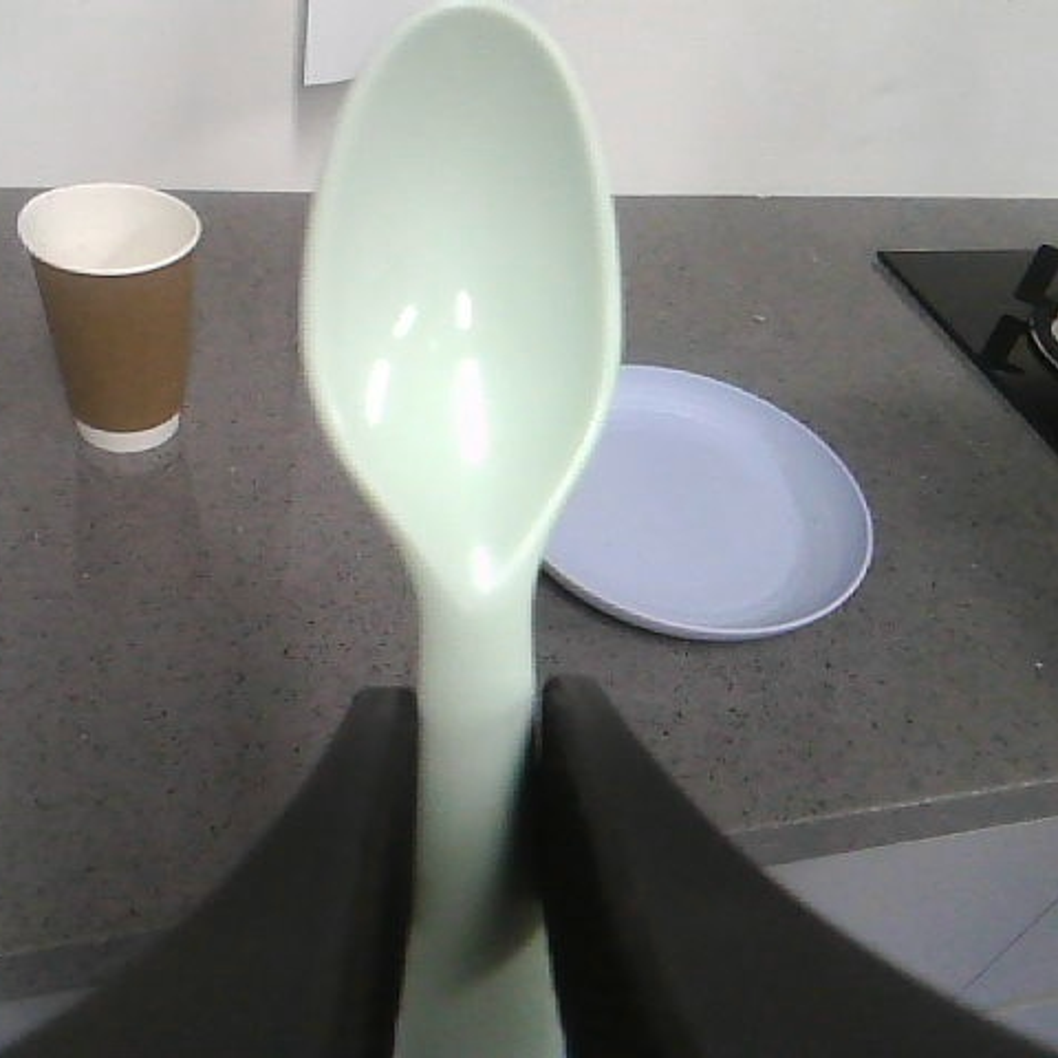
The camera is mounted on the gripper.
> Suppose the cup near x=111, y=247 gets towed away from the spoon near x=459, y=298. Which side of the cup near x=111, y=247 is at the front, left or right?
left
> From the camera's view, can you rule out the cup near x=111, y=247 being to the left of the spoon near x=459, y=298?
no
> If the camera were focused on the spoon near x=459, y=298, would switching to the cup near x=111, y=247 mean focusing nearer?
no
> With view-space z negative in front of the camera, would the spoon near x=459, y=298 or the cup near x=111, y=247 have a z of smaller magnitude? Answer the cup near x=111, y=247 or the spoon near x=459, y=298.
the spoon
